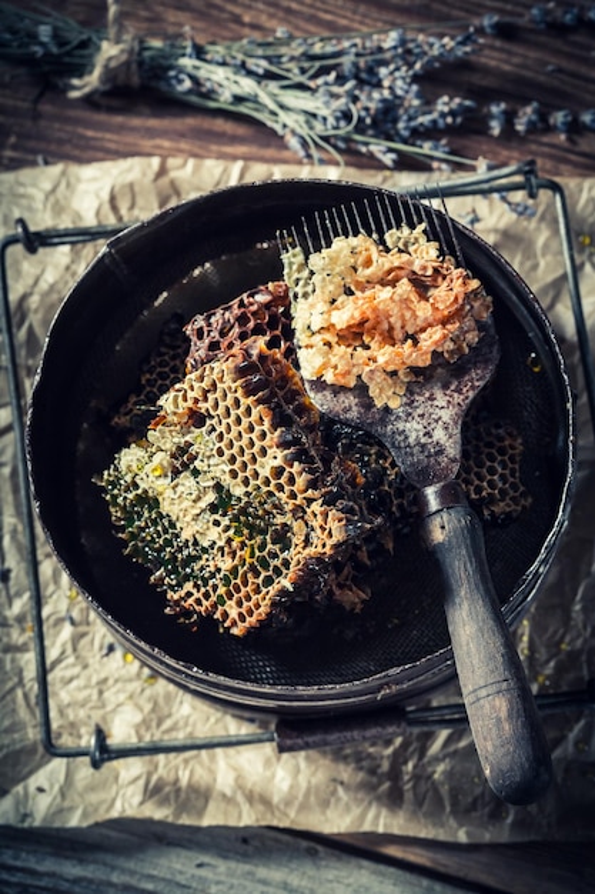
Can I get the width of the spatula's wooden handle @ [487, 657]? Use a full sentence.
The spatula's wooden handle @ [487, 657] measures 0.022 meters across.
what length is the spatula's wooden handle @ [487, 657]
Use a full sentence.
The physical length of the spatula's wooden handle @ [487, 657] comes to roughly 0.114 meters.
Depth estimate for the spatula's wooden handle @ [487, 657], please. Use a full sentence.
From where the picture was taken, the spatula's wooden handle @ [487, 657] is about 0.519 meters away.
